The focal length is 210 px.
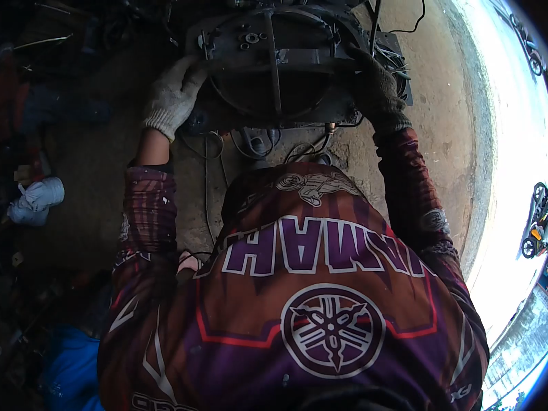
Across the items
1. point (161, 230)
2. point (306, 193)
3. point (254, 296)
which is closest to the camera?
point (254, 296)

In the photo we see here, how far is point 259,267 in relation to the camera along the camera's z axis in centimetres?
20.8

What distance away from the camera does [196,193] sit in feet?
4.240

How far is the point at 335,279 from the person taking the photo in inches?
7.35

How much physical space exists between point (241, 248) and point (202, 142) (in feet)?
3.725

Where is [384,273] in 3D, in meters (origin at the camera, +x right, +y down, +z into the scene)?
(0.115, 0.068, 0.186)

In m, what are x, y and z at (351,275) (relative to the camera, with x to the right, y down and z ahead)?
(0.077, 0.067, 0.189)

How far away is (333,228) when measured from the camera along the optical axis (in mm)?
237

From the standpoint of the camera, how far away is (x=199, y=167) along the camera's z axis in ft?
4.078

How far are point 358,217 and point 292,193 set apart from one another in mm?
91

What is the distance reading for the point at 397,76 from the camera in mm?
582

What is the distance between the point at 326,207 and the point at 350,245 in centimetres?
5.3

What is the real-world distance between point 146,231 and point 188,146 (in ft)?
3.520

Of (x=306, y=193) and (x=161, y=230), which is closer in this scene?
(x=306, y=193)

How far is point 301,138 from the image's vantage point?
1.194 metres

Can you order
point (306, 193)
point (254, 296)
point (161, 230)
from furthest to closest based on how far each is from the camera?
point (161, 230)
point (306, 193)
point (254, 296)

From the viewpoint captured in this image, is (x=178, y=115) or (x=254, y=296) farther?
(x=178, y=115)

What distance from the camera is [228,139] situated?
3.824 feet

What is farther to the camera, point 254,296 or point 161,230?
point 161,230

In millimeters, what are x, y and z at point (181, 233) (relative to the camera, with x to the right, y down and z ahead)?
(-667, 203, 1412)

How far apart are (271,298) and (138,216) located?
0.224m

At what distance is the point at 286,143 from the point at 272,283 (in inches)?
44.14

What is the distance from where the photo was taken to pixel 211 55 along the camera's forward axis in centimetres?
32.9
